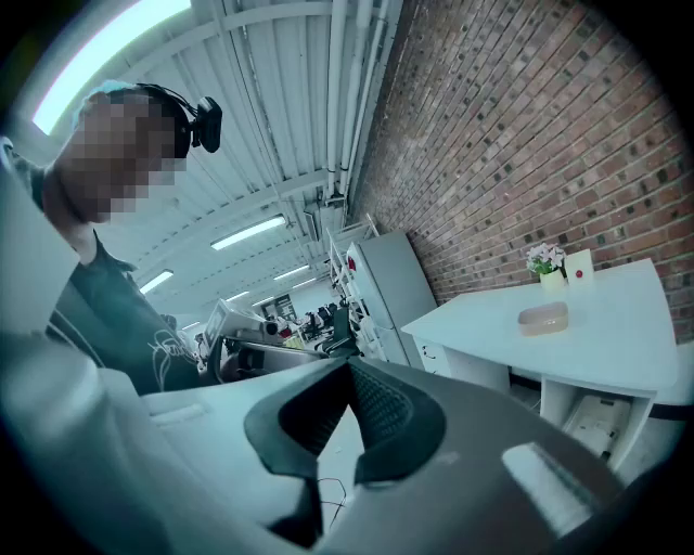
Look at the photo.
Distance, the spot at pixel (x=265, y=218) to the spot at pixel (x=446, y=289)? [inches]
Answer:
About 119 in apart.
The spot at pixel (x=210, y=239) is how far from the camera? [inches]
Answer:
I'd say 97 in.
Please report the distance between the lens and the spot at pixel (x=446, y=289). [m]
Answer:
Depth: 1.35 m.
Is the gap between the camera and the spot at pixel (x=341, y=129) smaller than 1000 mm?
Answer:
no
